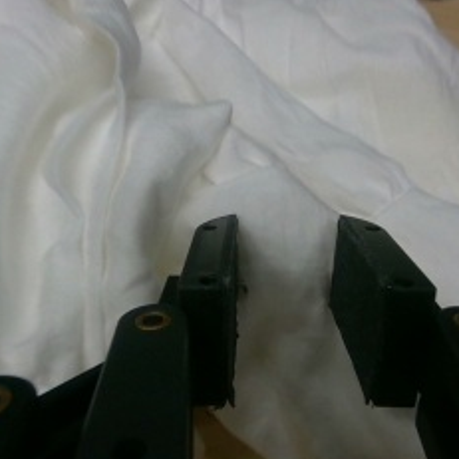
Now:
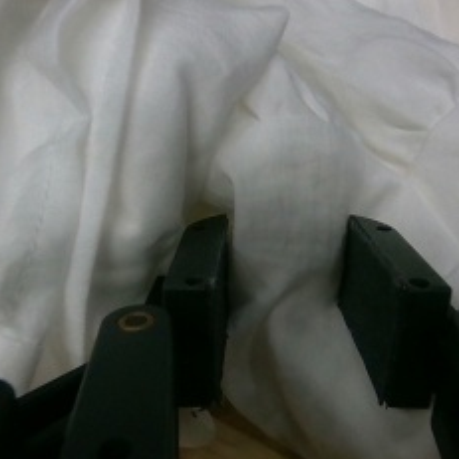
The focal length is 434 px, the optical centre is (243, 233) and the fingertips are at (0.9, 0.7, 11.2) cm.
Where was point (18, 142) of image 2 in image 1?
[39, 242]
